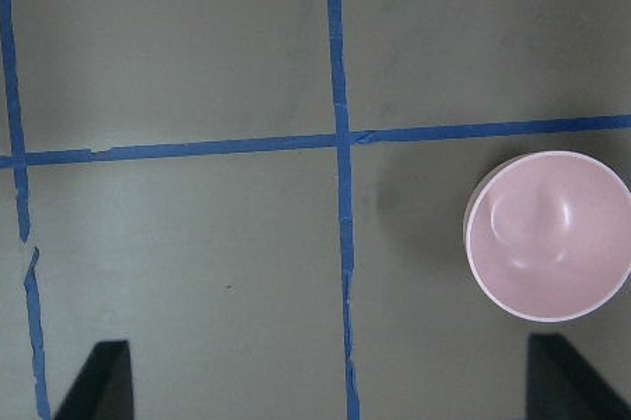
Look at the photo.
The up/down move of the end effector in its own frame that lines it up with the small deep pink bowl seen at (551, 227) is 0.059m down.
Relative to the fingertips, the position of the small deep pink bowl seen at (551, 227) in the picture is higher.
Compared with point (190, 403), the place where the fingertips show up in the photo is higher.
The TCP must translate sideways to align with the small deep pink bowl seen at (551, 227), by 0.193m right.
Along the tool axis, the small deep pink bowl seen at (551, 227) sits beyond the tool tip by 0.329m.
